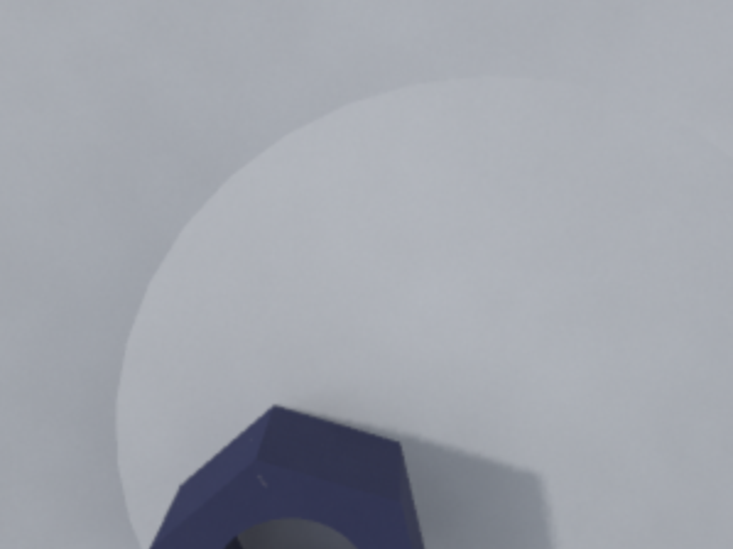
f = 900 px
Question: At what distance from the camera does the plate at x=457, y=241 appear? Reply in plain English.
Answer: It's about 0.143 meters away.

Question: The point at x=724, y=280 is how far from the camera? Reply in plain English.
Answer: The depth is 0.143 meters.

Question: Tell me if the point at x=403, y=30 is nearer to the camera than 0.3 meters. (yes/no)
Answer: yes

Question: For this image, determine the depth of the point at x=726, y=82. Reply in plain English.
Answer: It's 0.132 meters away.

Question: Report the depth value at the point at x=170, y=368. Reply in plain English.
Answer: 0.150 meters or so.

